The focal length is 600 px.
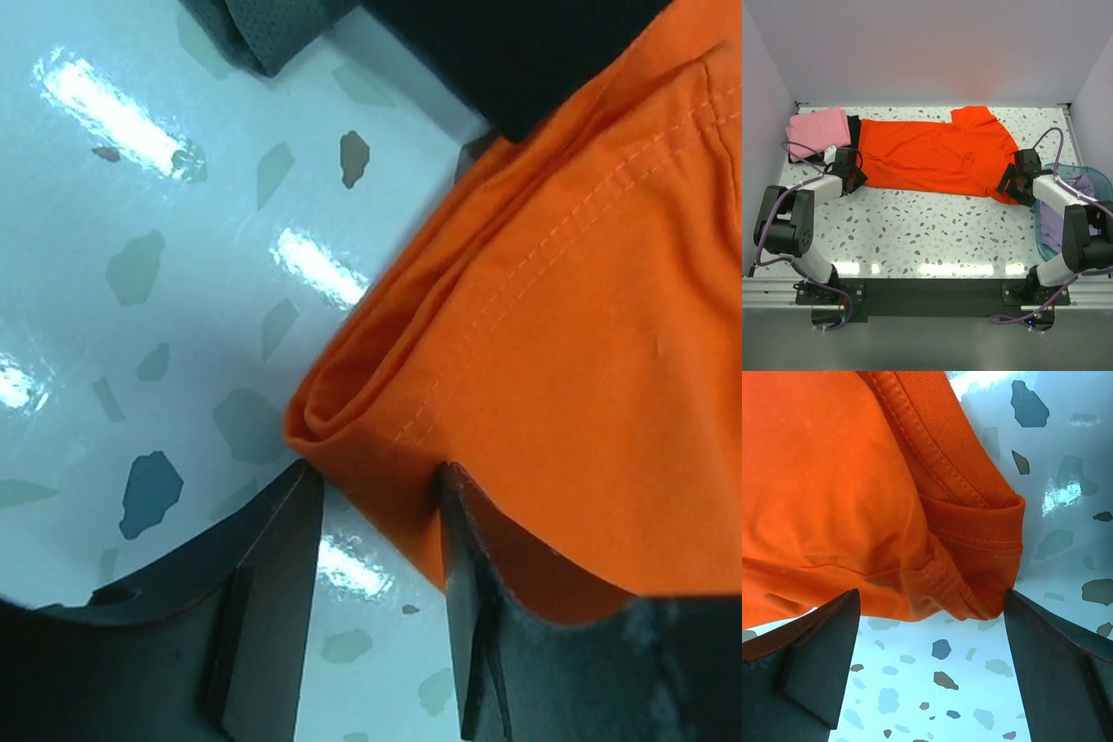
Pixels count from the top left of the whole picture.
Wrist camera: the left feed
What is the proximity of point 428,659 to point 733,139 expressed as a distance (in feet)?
0.552

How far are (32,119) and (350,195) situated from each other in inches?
2.58

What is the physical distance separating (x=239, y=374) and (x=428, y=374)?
4.5cm

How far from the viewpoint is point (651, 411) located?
6.67 inches

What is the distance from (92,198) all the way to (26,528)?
7.4cm

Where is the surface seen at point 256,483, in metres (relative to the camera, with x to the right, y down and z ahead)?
(-0.028, 0.028, 0.150)

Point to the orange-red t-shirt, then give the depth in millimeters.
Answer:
[649,325], 163 millimeters

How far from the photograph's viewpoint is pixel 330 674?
165 mm

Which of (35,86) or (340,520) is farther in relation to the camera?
(340,520)

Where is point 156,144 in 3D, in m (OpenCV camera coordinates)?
(-0.045, -0.048, 0.130)

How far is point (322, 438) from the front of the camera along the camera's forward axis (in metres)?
0.144

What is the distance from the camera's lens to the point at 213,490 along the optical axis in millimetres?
147

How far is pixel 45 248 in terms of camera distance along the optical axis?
0.421 feet

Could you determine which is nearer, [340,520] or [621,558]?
[340,520]

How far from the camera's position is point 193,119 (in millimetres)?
131

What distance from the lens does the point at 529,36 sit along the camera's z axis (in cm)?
11.0

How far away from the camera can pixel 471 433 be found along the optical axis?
0.158 meters

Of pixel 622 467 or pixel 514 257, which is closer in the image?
pixel 514 257
